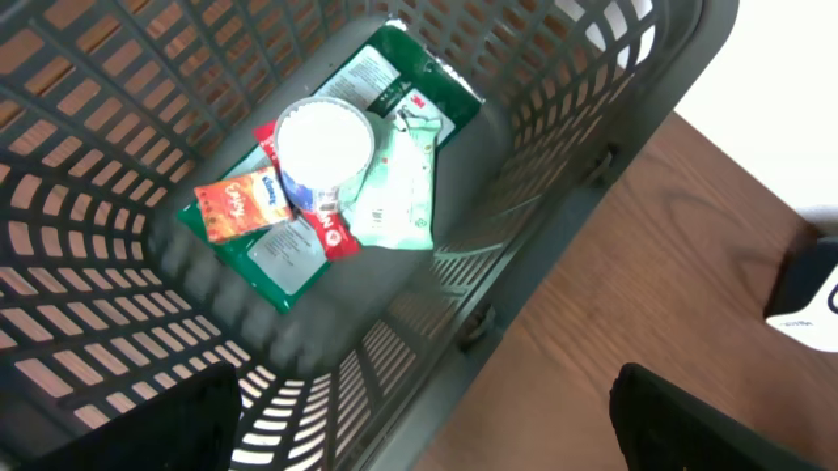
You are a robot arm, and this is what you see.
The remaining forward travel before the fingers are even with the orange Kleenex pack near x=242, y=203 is 0.287 meters.
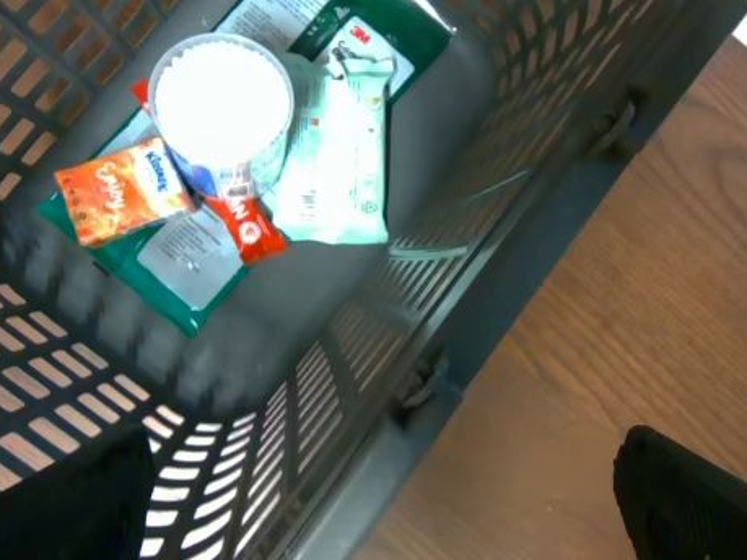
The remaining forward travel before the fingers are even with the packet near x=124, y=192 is 0.262 meters.
